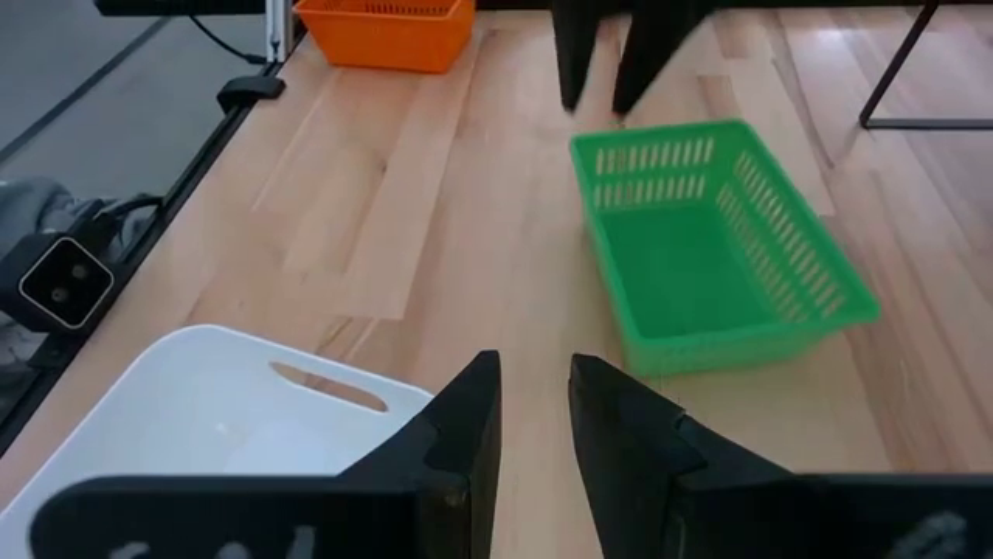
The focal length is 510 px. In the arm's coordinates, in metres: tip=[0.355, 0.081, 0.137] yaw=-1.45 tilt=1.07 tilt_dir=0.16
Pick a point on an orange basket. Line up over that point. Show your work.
Orange basket: pixel (374, 33)
Where the gripper would land: (541, 544)
Error right in the picture ≈ -0.129 m
Error up in the picture ≈ 0.409 m
Picture right, in the arm's axes = (cos(yaw), sin(yaw)) = (cos(-1.45), sin(-1.45)) = (0.121, -0.993)
Picture up, in the arm's axes = (-sin(yaw), cos(yaw)) = (0.993, 0.121)
Move = error right · picture right + error up · picture up = -0.129 · (0.121, -0.993) + 0.409 · (0.993, 0.121) = (0.391, 0.178) m
Goal = tip + move = (0.355, 0.081) + (0.391, 0.178) = (0.746, 0.259) m
Distance to move = √(0.391² + 0.178²) = 0.430 m
Lined up before the move (within 0.02 m)? 0.430 ≥ 0.02, so no
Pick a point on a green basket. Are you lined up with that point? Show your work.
Green basket: pixel (733, 280)
Where the gripper would land: (541, 544)
Error right in the picture ≈ 0.123 m
Error up in the picture ≈ 0.144 m
Picture right, in the arm's axes = (cos(yaw), sin(yaw)) = (cos(-1.45), sin(-1.45)) = (0.121, -0.993)
Picture up, in the arm's axes = (-sin(yaw), cos(yaw)) = (0.993, 0.121)
Move = error right · picture right + error up · picture up = 0.123 · (0.121, -0.993) + 0.144 · (0.993, 0.121) = (0.158, -0.105) m
Goal = tip + move = (0.355, 0.081) + (0.158, -0.105) = (0.513, -0.024) m
Distance to move = √(0.158² + (-0.105)²) = 0.190 m
Lined up (within 0.02 m)? 0.190 ≥ 0.02, so no
